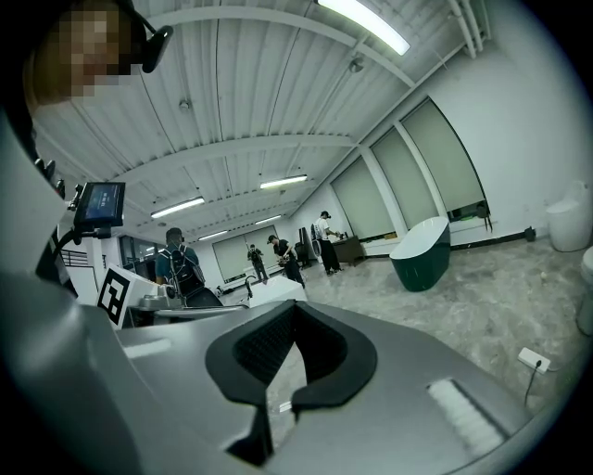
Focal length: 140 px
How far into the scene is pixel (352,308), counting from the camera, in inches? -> 67.4 inches.
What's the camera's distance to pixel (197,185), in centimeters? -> 242.6 centimeters.
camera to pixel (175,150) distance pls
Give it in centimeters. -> 146.3 centimeters.
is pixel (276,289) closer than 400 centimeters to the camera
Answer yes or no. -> Yes.
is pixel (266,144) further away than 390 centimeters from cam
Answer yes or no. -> No.
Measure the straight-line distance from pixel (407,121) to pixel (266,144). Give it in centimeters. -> 260.1 centimeters.
